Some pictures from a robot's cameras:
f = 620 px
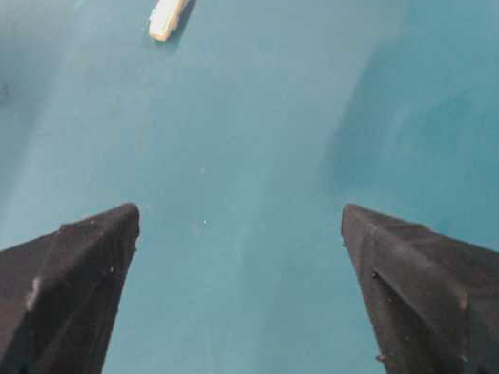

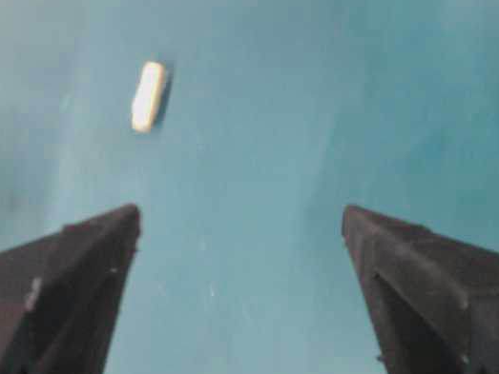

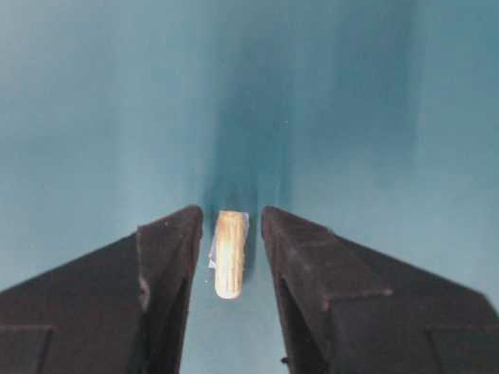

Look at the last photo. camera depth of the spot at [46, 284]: 9.5 cm
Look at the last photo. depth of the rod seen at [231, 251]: 16.9 cm
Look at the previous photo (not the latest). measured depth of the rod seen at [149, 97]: 25.0 cm
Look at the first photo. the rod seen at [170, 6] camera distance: 24.1 cm
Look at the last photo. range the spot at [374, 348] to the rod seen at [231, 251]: 9.3 cm
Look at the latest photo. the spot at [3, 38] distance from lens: 17.1 cm
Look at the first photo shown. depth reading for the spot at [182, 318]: 23.8 cm
